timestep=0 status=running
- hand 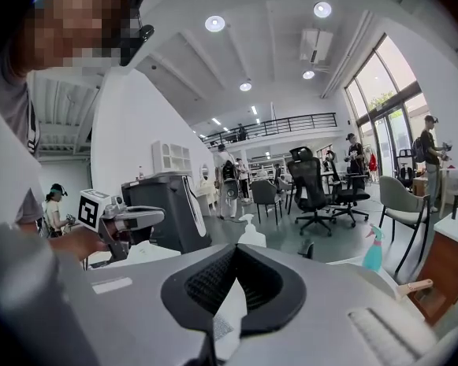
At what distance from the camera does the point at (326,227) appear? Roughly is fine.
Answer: The camera is 1.3 metres from the point at (326,227).
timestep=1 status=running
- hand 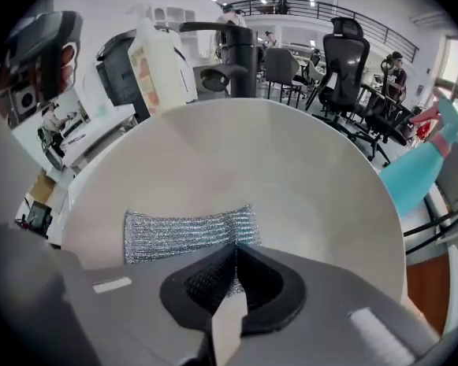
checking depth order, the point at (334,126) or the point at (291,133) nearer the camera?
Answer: The point at (291,133), I think.
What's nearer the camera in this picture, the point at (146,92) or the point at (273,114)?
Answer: the point at (273,114)
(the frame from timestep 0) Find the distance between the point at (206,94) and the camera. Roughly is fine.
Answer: Its depth is about 5.8 metres.
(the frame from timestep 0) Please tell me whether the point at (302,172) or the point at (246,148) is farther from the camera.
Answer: The point at (246,148) is further away.
